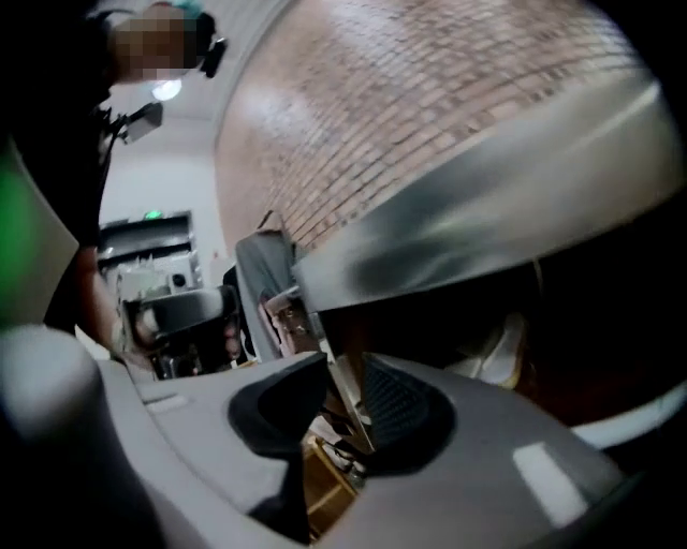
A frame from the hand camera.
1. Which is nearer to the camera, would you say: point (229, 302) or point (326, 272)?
point (229, 302)
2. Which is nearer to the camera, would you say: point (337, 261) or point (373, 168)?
point (337, 261)
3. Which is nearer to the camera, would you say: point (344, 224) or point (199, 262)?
point (344, 224)
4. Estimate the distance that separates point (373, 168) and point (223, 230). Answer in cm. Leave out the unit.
295.0
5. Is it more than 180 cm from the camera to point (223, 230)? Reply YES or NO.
YES.
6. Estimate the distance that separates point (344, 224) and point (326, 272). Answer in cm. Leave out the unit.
60.4
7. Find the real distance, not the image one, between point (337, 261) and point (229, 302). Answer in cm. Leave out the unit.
11.2
